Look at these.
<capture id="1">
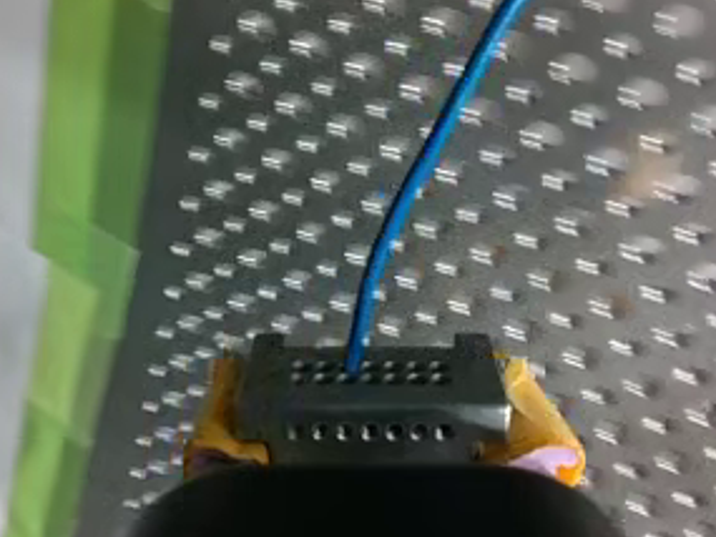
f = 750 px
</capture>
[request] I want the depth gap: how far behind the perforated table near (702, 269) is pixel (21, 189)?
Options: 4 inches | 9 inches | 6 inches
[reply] 4 inches
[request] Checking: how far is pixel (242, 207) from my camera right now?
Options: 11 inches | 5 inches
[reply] 11 inches
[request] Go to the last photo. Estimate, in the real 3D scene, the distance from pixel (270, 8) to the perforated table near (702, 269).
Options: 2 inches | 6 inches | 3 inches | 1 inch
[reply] 6 inches
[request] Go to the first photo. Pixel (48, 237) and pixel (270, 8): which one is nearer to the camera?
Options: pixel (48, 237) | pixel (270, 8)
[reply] pixel (270, 8)
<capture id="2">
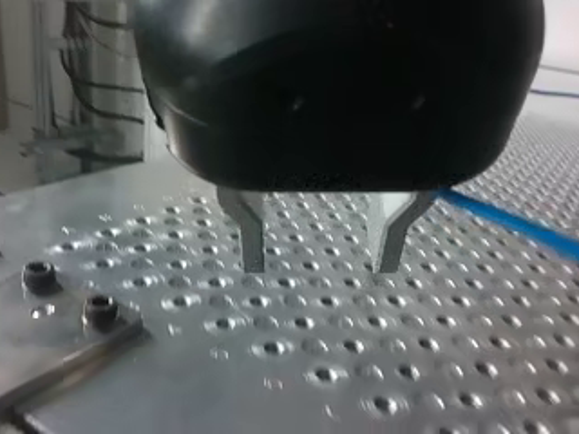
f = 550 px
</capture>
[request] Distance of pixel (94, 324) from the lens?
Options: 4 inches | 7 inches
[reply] 7 inches
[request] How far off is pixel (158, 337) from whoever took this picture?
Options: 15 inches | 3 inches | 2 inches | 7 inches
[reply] 7 inches
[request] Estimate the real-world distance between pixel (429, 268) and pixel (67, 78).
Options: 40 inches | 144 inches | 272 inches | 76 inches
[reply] 76 inches
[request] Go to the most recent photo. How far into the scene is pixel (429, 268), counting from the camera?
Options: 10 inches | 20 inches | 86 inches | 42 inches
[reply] 10 inches
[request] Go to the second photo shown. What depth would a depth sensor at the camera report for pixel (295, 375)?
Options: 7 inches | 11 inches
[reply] 7 inches
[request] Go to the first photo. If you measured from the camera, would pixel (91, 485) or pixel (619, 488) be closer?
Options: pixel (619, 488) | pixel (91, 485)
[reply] pixel (619, 488)
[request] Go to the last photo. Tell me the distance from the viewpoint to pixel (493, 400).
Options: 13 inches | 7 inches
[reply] 7 inches
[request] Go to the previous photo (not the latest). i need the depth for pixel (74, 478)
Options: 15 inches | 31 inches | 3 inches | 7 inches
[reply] 15 inches
